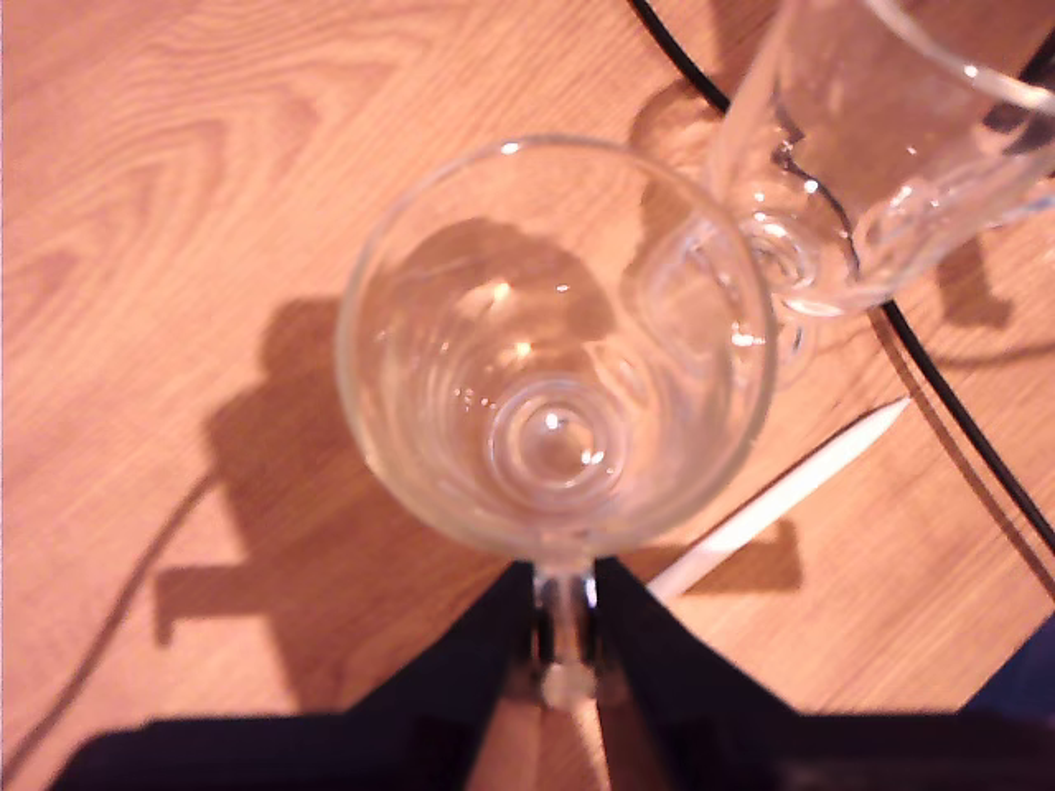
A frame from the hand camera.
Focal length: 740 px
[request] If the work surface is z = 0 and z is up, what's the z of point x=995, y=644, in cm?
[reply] Point x=995, y=644 is 0 cm above the work surface.
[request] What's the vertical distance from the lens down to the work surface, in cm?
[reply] The camera is 23 cm above the work surface.
